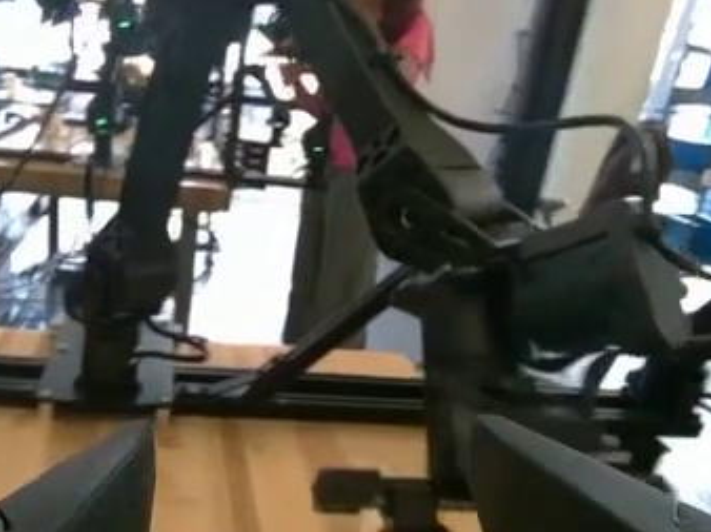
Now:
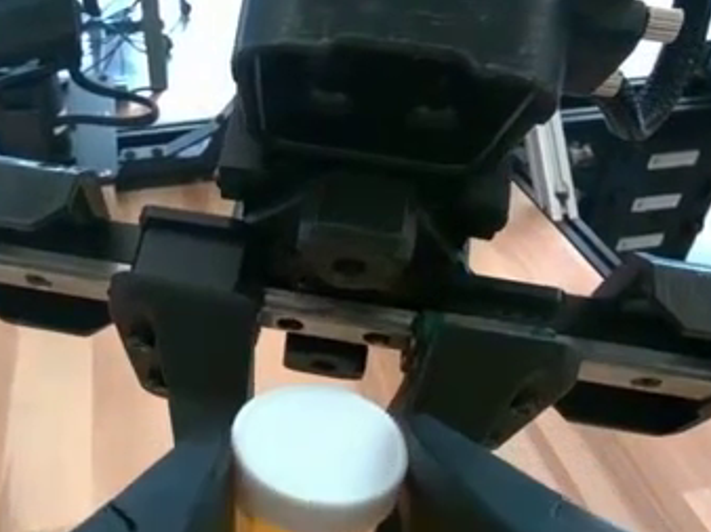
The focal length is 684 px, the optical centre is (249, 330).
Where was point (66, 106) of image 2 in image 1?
[141, 343]
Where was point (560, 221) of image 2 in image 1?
hidden
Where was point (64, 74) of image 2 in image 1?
[144, 320]
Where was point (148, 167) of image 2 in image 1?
[200, 400]
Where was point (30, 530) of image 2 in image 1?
out of view
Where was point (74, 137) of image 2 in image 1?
[141, 368]
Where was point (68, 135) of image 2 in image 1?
[137, 365]
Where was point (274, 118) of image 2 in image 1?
moved
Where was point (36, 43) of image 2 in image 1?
[137, 298]
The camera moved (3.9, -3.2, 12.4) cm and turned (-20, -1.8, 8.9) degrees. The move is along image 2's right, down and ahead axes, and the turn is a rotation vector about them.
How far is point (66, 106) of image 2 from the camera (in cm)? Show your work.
In image 1: (141, 343)
Lens distortion: small
Without the rotation = (141, 343) rotated by (20, 1.8, -8.9) degrees = (142, 113)
Disparity in x = 142 - 66 = 76 px
Pixels from centre = 142 - 249 = -107 px
Depth = (focal length · move right - pixels from centre · move ahead) / disparity = (684 · 3.9 - (-107) · 12.4) / 76 = (2667.6 - (-1326.8)) / 76 = 3994.4 / 76 = 52.6 cm
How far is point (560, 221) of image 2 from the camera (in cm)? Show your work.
In image 1: hidden, so can't triangulate
Depth by eye ≈ 47.8 cm
